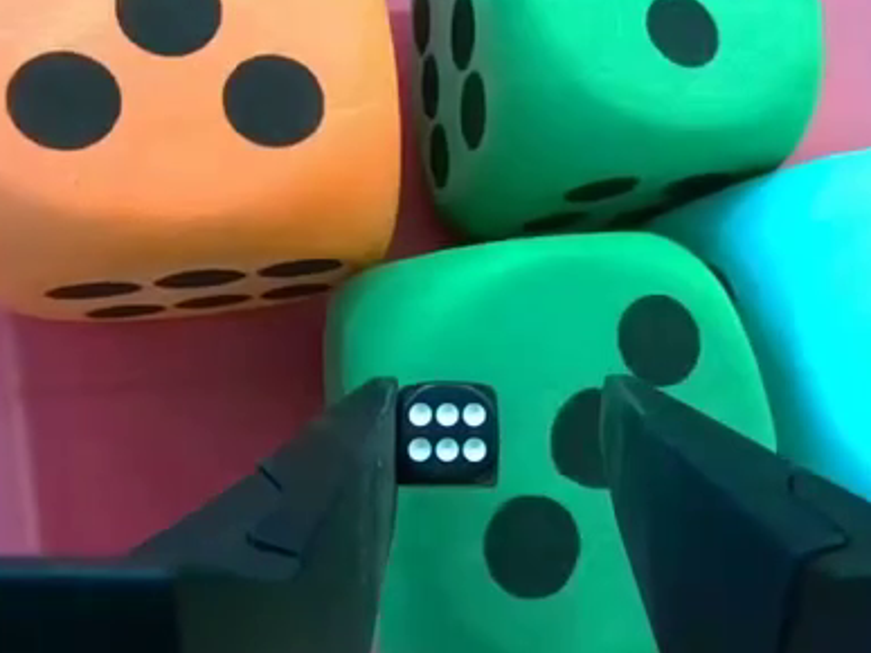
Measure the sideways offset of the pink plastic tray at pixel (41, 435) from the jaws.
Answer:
left 10.9 centimeters
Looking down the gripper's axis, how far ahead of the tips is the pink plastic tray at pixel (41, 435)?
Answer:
around 5.8 centimeters
